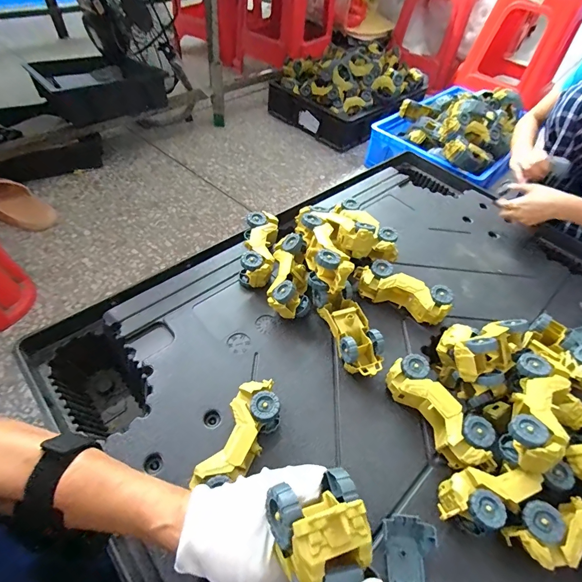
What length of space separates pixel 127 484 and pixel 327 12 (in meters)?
1.809

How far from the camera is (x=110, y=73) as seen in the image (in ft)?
4.060

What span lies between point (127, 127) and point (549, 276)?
1320 millimetres

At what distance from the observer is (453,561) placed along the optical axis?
0.405 meters

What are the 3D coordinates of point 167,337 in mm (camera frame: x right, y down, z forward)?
(-205, 78, 567)

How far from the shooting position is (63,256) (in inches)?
33.33

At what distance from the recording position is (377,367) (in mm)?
513

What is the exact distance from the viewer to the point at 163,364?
1.756 ft

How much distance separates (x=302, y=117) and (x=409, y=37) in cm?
80.1

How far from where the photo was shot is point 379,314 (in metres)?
0.625

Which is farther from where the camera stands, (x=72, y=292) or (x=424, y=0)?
(x=424, y=0)

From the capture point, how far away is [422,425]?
49.7cm

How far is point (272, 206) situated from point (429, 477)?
77.2 centimetres

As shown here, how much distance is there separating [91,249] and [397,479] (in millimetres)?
846

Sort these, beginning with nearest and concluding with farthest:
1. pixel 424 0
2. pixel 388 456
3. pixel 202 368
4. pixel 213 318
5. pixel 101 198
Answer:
pixel 388 456
pixel 202 368
pixel 213 318
pixel 101 198
pixel 424 0

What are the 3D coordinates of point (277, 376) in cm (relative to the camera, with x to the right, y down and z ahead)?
(-2.0, 13.4, 53.4)

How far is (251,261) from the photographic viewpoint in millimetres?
601

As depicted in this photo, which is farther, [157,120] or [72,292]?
[157,120]

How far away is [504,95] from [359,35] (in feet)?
3.073

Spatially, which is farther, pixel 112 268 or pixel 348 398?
pixel 112 268

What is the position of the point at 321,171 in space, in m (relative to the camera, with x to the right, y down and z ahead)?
(0.101, -0.393, 1.124)

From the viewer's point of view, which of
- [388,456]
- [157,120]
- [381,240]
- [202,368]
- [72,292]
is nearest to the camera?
[388,456]

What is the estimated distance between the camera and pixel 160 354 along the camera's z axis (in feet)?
1.801
